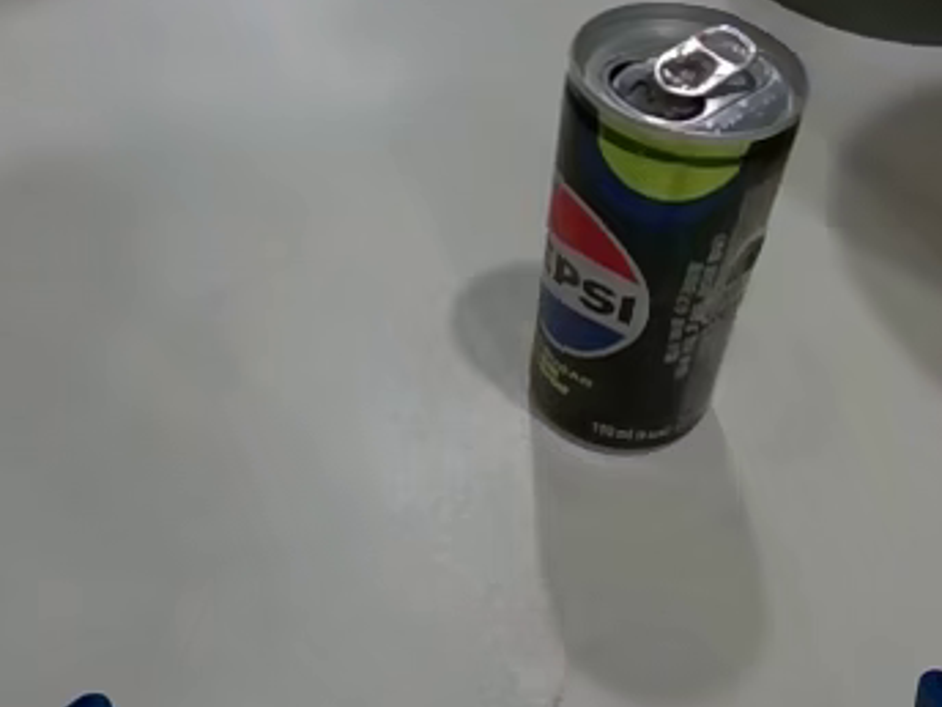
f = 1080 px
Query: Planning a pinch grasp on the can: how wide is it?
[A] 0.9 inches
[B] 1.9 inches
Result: B
